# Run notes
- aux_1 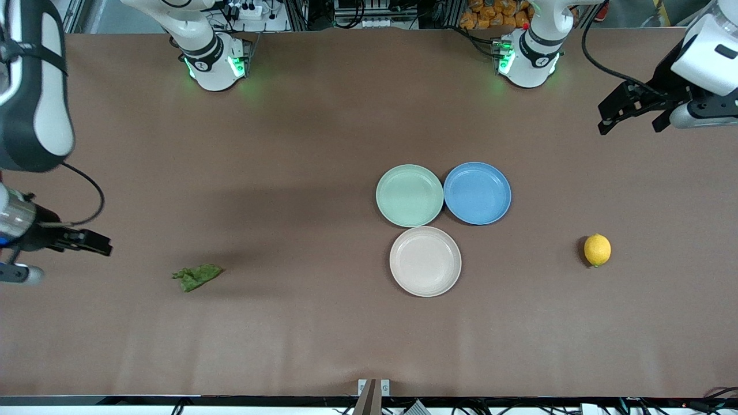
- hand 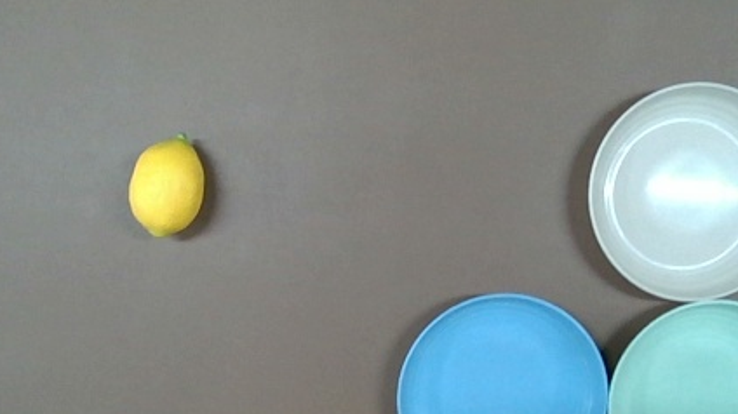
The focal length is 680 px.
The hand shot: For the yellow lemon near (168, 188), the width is 6.9cm.
